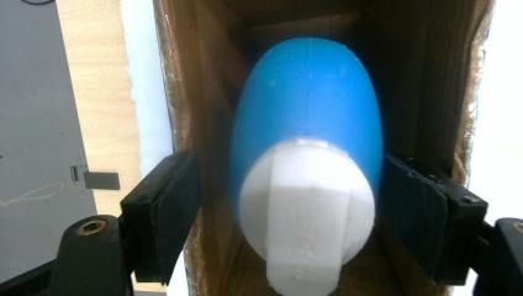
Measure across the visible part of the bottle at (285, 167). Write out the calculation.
Physical span ~ 4.5 cm
Opposite edges: (231, 167), (380, 167)
Apparent span = 380 - 231 = 149 px
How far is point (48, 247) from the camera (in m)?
1.150
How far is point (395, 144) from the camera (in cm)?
12.9
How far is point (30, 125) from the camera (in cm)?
103.5
